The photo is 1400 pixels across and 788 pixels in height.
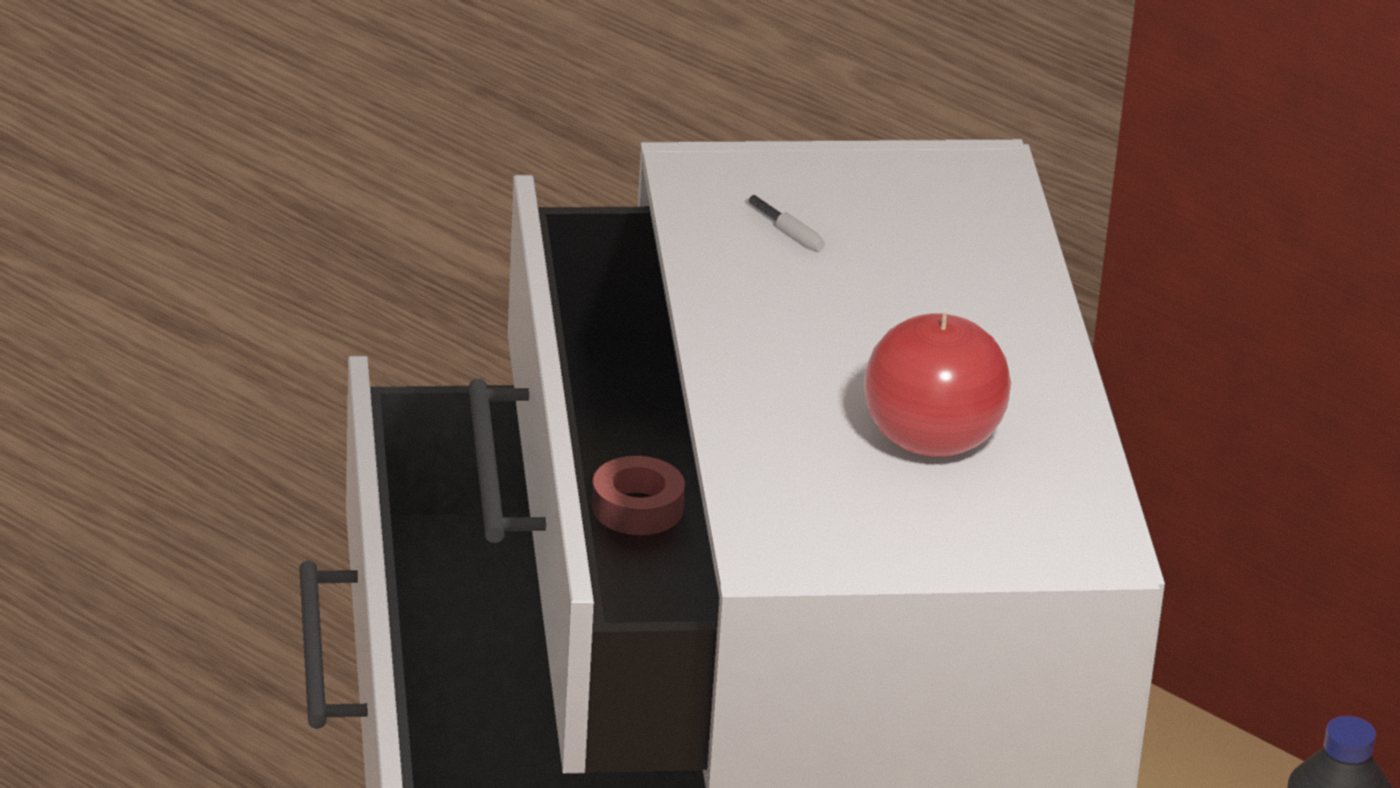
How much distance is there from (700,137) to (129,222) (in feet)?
2.139

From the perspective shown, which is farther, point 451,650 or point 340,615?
point 340,615

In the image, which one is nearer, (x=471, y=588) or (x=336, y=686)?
(x=471, y=588)

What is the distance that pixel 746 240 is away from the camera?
2.829 meters

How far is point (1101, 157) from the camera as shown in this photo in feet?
17.090

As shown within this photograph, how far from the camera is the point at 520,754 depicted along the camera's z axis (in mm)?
2829

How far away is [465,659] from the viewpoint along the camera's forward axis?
2904 millimetres

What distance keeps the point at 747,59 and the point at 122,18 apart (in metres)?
0.716

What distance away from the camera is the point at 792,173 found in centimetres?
289.5

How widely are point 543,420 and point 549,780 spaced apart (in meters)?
0.241

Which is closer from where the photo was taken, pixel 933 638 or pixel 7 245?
pixel 933 638

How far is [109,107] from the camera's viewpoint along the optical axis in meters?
5.182

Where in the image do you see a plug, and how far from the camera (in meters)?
(790, 224), 2.829 meters

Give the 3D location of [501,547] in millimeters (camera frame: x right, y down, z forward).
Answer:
(-127, 99, 3003)

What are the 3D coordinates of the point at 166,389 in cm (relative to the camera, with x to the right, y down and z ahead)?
(-54.0, -0.5, 473.3)

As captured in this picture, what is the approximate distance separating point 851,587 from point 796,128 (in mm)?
2713

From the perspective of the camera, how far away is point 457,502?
9.924ft

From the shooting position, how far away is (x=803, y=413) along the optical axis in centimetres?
267.9
